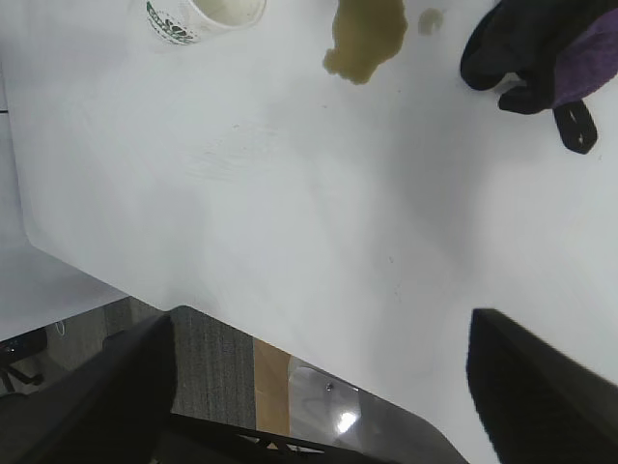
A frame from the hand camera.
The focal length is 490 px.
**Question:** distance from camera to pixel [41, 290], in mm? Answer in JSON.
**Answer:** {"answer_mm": 872}

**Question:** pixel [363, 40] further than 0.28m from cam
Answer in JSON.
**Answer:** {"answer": true}

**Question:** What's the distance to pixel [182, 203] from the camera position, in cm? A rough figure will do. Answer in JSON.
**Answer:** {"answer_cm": 53}

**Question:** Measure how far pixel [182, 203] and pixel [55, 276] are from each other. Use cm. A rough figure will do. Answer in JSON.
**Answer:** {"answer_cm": 49}

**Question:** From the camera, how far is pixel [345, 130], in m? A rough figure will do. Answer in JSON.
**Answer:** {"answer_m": 0.39}

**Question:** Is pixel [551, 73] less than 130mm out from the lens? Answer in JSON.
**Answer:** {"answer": false}

